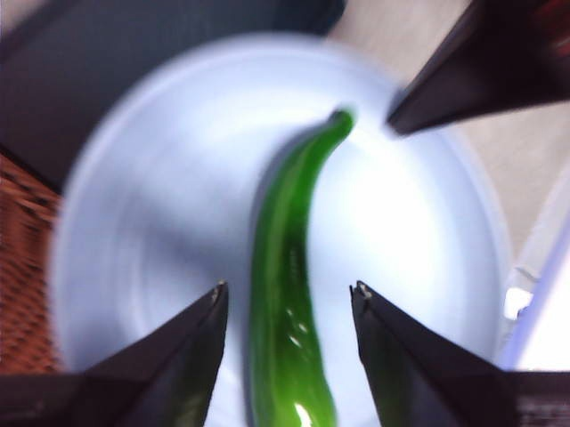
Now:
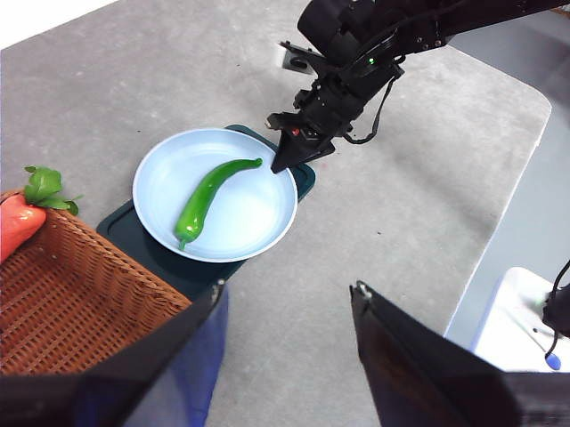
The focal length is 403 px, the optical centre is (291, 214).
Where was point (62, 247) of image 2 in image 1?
out of view
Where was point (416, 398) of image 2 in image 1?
on the gripper
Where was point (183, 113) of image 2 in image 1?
out of view
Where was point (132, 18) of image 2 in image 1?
out of view
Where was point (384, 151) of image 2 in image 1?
out of view
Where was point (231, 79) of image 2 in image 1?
out of view
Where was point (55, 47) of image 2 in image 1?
out of view
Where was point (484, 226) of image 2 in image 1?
out of view
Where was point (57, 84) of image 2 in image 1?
out of view
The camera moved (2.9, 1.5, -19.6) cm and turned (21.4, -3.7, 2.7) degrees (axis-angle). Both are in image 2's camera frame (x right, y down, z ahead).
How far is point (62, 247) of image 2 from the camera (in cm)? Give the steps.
Match in image 1: out of view, so can't triangulate
Depth by eye ~ 43.8 cm
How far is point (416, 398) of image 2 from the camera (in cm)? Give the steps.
Match in image 1: it moves with the camera, so can't triangulate
Depth by eye ~ 8.4 cm
